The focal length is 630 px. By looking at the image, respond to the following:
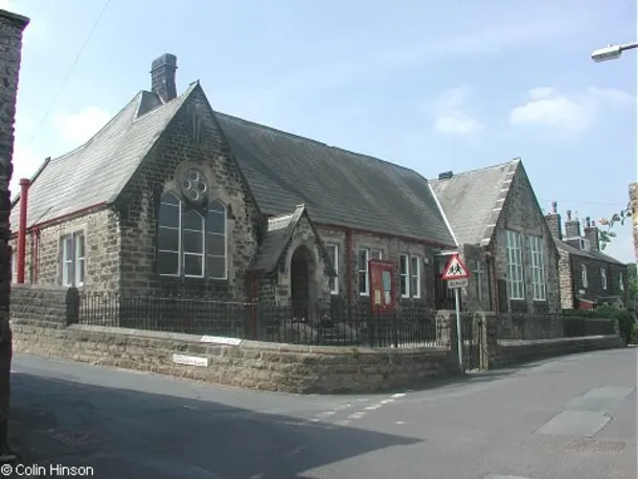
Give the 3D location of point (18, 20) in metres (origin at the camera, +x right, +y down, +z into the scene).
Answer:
(-3.65, -2.66, 7.67)

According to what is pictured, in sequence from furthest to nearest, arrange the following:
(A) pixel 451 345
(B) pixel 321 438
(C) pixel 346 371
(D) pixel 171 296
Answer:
(D) pixel 171 296 → (A) pixel 451 345 → (C) pixel 346 371 → (B) pixel 321 438

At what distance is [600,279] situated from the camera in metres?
50.1

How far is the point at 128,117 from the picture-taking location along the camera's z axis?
24109 mm

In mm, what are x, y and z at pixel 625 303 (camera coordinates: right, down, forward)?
(25275, 5296, 52094)

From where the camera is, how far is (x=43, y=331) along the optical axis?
17281mm

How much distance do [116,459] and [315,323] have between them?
414 inches

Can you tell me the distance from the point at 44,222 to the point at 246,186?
690cm

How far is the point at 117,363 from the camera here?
14750 mm

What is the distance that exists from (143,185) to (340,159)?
1539 centimetres

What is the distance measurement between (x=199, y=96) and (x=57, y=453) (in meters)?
15.6

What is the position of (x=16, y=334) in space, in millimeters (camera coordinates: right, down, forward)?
(-8786, 2747, 18359)

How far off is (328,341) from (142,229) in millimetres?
6295

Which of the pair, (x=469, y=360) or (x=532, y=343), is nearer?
(x=469, y=360)

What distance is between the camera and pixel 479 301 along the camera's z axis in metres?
31.1

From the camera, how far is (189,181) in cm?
2008

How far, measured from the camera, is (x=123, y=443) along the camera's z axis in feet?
25.3

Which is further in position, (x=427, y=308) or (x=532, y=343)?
(x=427, y=308)

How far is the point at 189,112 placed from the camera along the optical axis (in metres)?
20.6

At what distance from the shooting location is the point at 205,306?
1883 cm

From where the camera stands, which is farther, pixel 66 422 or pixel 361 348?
pixel 361 348

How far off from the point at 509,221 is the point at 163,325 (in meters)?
21.9

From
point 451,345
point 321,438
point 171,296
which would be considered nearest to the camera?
point 321,438
